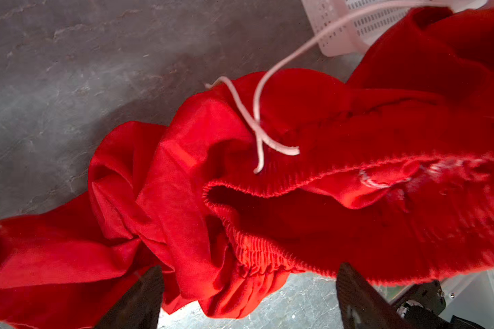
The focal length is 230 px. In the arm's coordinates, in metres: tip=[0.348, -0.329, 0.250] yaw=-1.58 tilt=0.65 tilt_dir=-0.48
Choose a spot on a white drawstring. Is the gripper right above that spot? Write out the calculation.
White drawstring: at (291, 151)
Spot straight below the gripper: (207, 225)
Gap right in the picture ≈ 0.041 m
Gap up in the picture ≈ 0.052 m
Picture right, in the arm's axes = (cos(yaw), sin(yaw)) = (cos(-1.58), sin(-1.58)) = (-0.009, -1.000)
Picture up, in the arm's axes = (-sin(yaw), cos(yaw)) = (1.000, -0.009)
Move = gap right × picture right + gap up × picture up = 0.041 × (-0.009, -1.000) + 0.052 × (1.000, -0.009) = (0.052, -0.041) m
Goal = tip + move = (0.348, -0.329) + (0.052, -0.041) = (0.400, -0.370) m
Length of the move = √(0.052² + (-0.041)²) = 0.066 m
Lined up (within 0.02 m)? 0.066 ≥ 0.02, so no
